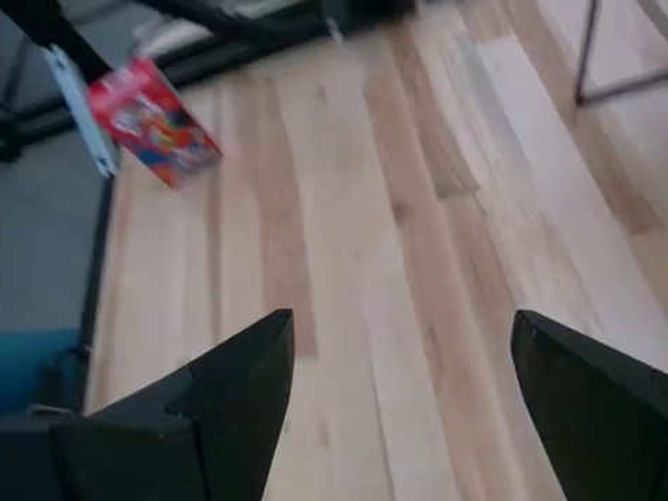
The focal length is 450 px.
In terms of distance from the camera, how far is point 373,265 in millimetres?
402

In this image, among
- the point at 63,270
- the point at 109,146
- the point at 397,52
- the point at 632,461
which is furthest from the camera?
the point at 63,270

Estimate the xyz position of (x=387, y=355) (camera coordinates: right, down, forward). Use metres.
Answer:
(0.044, 0.085, 0.360)

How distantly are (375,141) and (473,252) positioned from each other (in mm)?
165

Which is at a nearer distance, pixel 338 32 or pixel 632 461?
pixel 632 461

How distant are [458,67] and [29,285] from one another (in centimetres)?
180.2

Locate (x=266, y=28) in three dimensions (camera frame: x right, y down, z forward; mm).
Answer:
(-82, -272, 558)

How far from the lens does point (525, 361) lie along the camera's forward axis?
0.10m

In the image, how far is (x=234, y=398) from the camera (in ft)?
0.23

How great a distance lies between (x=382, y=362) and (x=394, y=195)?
0.523 feet

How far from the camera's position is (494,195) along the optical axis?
1.292ft

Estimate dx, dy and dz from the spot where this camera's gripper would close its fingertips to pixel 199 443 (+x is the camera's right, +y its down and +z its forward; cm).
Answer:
(-3.5, 0.6, -4.7)

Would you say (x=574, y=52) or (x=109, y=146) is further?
(x=109, y=146)

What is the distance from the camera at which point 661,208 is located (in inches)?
13.44

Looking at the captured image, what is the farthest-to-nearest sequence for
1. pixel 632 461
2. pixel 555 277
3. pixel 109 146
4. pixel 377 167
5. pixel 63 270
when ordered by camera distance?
pixel 63 270 → pixel 109 146 → pixel 377 167 → pixel 555 277 → pixel 632 461

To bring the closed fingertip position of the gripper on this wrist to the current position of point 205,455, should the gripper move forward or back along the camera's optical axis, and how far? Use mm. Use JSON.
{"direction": "back", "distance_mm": 45}

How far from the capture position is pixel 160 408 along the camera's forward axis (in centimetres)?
6.2

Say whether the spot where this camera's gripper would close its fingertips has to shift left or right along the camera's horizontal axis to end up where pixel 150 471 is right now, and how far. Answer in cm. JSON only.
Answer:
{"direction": "left", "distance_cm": 3.8}

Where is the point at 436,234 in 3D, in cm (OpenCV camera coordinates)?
(9.1, -1.4, 39.5)

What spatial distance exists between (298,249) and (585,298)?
251 mm

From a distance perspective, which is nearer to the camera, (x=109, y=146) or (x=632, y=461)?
(x=632, y=461)

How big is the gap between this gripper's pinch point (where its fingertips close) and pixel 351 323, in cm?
27.8

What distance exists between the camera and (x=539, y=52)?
17.85 inches

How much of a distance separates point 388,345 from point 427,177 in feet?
0.54

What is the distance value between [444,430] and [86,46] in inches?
22.96

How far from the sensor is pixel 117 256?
0.51 m

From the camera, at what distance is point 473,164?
1.363 ft
